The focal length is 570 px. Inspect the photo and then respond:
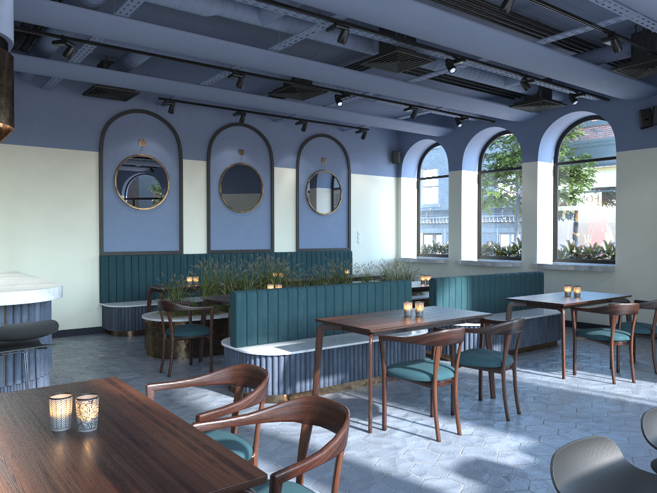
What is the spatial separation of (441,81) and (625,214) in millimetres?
3325

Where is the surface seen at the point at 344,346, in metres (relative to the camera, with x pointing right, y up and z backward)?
(0.15, -0.93, -5.26)

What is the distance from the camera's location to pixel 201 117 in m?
9.37

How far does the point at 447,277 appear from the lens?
6758 millimetres

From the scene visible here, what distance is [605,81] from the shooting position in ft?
23.7

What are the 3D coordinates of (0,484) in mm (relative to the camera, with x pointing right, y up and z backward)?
(-906, -659, -1573)

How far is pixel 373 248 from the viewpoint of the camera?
38.4ft

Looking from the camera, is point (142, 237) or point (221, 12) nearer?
point (221, 12)

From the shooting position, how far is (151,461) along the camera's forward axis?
1.73 meters

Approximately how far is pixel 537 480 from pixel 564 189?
720 centimetres

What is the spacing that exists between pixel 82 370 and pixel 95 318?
2459 mm

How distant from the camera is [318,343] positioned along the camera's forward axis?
471 centimetres

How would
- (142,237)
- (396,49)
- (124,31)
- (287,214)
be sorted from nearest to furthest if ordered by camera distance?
(124,31) < (396,49) < (142,237) < (287,214)

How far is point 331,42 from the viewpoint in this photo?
629cm

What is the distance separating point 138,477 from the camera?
1618 millimetres

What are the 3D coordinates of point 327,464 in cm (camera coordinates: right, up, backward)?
(-1, -138, -360)

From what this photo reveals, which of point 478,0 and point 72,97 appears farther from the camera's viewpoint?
point 72,97

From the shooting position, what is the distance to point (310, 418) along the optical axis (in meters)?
2.31

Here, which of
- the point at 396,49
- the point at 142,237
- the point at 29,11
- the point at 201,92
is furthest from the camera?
the point at 142,237

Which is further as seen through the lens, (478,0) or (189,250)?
(189,250)

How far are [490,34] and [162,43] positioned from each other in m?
3.29

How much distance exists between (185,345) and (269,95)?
477 cm

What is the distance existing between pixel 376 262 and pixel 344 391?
660 cm
